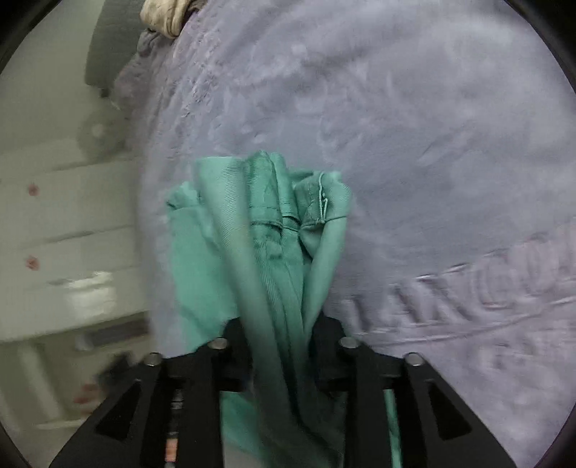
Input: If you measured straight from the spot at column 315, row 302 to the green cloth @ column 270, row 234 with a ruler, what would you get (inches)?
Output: 1.4 inches
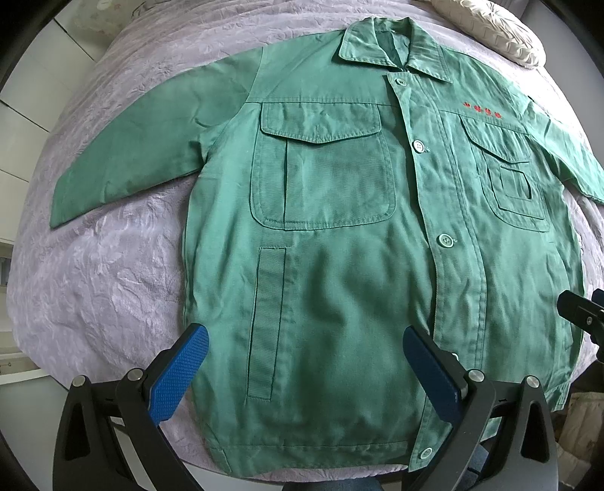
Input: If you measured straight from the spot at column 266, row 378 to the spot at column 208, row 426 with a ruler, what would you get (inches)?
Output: 3.4 inches
